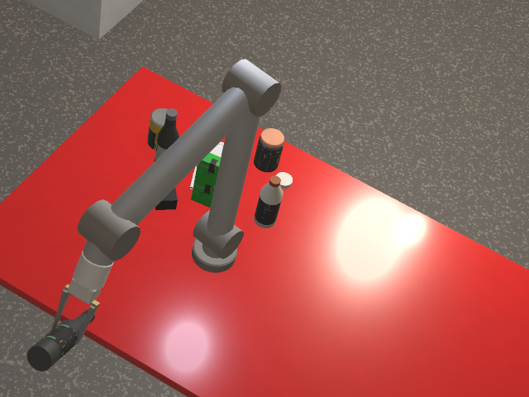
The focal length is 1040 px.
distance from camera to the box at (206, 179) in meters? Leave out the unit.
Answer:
2.84
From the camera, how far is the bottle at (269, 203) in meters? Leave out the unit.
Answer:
2.83
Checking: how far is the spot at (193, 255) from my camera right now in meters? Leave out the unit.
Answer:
2.78
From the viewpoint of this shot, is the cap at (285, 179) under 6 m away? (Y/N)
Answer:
Y
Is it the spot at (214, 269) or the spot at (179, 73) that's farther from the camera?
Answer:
spot at (179, 73)
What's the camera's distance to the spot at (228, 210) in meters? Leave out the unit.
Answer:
2.62
